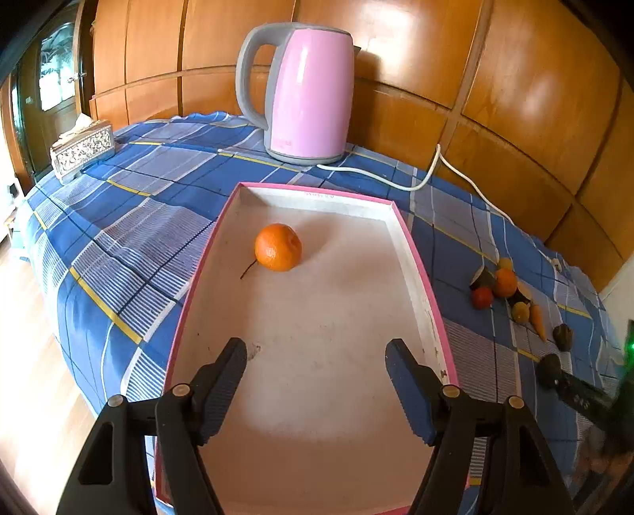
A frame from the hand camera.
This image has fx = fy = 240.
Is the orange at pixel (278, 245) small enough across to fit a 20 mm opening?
No
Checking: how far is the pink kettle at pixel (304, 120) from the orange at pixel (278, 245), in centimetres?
About 24.6 cm
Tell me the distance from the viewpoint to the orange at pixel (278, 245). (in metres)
About 0.190 m
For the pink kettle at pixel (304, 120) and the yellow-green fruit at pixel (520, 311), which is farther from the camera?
The pink kettle
